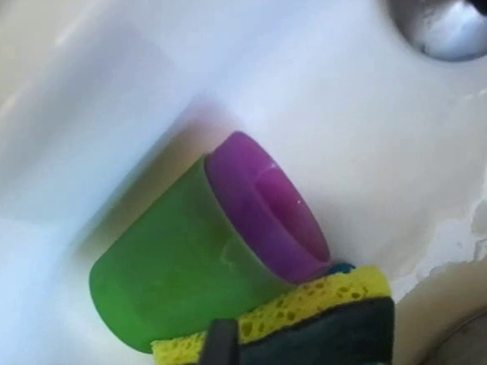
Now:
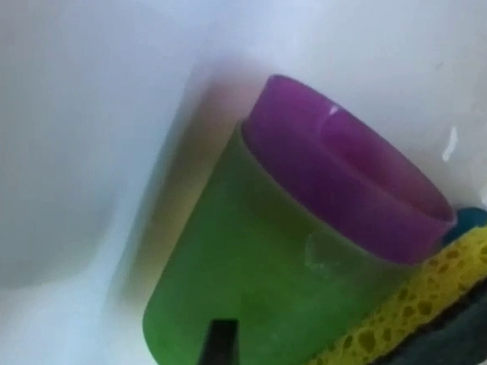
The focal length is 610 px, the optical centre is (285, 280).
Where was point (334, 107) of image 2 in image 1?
[273, 165]
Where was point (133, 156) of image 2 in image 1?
[121, 153]
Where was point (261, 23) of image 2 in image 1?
[239, 94]
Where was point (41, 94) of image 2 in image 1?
[71, 90]
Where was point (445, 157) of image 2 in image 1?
[338, 222]
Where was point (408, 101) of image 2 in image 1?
[324, 177]
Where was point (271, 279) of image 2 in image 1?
[194, 264]
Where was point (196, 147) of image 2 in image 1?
[169, 161]
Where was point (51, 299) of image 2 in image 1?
[25, 237]
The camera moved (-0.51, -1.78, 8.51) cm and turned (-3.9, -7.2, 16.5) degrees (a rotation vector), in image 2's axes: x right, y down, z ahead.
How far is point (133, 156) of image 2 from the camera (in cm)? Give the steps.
Same point in image 1: (121, 153)
Lens distortion: small
Corrected for the turn = (121, 153) rotated by (3.9, 7.2, -16.5) degrees = (164, 154)
Parallax in x = 164 - 133 = 31 px
Pixels from centre = 164 - 285 = -121 px
Depth = (focal length · move right - pixels from centre · move ahead) / parallax = (610 · (-0.51) - (-121) · 8.51) / 31 = (-311.1 - (-1029.71)) / 31 = 718.61 / 31 = 23.2 cm
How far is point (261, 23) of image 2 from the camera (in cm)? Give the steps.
Same point in image 1: (239, 94)
Lens distortion: small
Corrected for the turn = (239, 94) rotated by (3.9, 7.2, -16.5) degrees = (257, 60)
Parallax in y = 60 - 23 = 37 px
Pixels from centre = 60 - 280 = -220 px
Depth = (focal length · move down - pixels from centre · move ahead) / parallax = (610 · (-1.78) - (-220) · 8.51) / 37 = (-1085.8 - (-1872.2)) / 37 = 786.4 / 37 = 21.3 cm
